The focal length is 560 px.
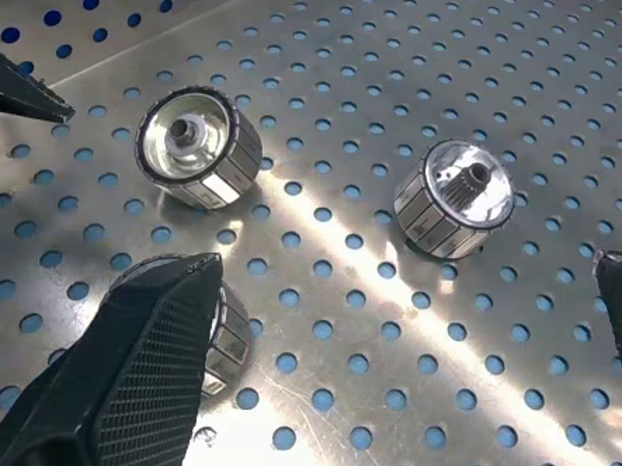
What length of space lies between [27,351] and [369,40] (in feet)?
0.65

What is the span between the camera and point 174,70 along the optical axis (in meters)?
0.24

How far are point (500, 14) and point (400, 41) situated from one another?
0.07 meters

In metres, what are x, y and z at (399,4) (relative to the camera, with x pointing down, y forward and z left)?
(-0.121, 0.287, -0.047)

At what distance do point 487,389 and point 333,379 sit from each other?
5.3cm

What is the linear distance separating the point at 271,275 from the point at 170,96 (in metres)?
0.07

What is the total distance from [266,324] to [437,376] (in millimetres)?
60

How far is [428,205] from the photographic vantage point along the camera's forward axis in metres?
0.19

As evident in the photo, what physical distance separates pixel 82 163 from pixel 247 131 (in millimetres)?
67

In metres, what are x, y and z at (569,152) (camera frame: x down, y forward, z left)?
(-0.037, 0.246, -0.119)

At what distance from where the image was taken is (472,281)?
0.677 ft

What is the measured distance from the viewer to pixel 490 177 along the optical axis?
197 mm

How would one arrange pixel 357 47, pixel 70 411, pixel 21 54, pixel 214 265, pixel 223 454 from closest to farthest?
pixel 70 411, pixel 214 265, pixel 223 454, pixel 21 54, pixel 357 47

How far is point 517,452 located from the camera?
177 mm

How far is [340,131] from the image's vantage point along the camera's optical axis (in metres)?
0.24

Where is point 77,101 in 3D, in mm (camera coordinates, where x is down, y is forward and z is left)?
(-54, 231, 95)

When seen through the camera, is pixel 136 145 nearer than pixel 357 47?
Yes

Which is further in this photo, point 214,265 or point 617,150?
point 617,150

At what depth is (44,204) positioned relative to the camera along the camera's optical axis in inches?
8.11

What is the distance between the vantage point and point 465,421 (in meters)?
0.18

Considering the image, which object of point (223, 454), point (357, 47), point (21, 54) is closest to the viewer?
point (223, 454)

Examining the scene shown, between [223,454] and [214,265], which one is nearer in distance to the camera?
[214,265]

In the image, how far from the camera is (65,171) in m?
0.21
